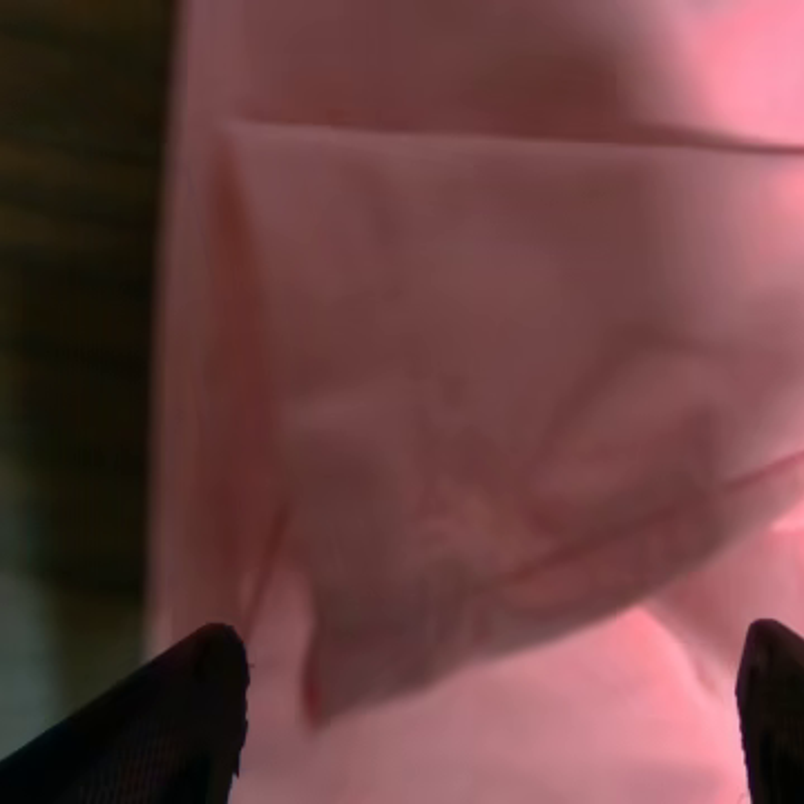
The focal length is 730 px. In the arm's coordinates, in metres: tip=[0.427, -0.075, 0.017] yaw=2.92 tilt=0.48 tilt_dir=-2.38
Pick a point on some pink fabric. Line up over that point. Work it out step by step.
Pink fabric: pixel (675, 302)
Spot straight below the gripper: (434, 602)
Offset right in the image: about 0.041 m
Offset up in the image: about 0.049 m
Image right, in the arm's axes = (cos(yaw), sin(yaw)) = (cos(2.92), sin(2.92)) = (-0.976, 0.220)
Image up, in the arm's axes = (-sin(yaw), cos(yaw)) = (-0.220, -0.976)
Move = offset right * image right + offset up * image up = 0.041 * (-0.976, 0.220) + 0.049 * (-0.220, -0.976) = (-0.051, -0.039) m
New position = tip + move = (0.427, -0.075) + (-0.051, -0.039) = (0.376, -0.114) m
Length of the move = sqrt((-0.051)^2 + (-0.039)^2) = 0.064 m
Lined up before moving (within 0.02 m)? 0.064 >= 0.02, so no
